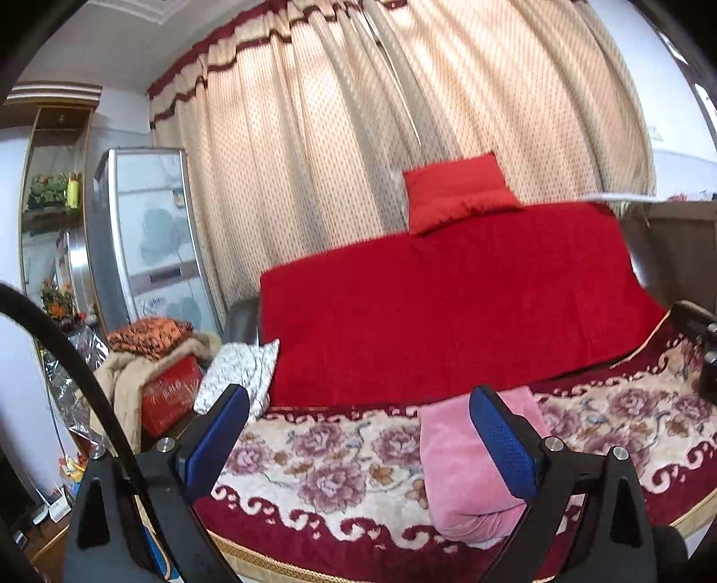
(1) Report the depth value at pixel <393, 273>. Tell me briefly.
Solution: 0.863 m, roughly.
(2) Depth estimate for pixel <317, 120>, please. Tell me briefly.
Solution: Maybe 1.011 m.
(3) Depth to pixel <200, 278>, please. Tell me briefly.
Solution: Depth: 1.271 m.
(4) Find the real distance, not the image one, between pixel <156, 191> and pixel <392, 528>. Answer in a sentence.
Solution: My estimate is 1.584 m.
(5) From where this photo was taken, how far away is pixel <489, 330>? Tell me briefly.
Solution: Close to 0.694 m.
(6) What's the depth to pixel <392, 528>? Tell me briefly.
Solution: Around 0.316 m.
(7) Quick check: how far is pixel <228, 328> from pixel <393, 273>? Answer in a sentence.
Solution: My estimate is 0.858 m.
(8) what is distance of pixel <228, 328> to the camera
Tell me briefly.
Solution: Roughly 1.238 m from the viewpoint.
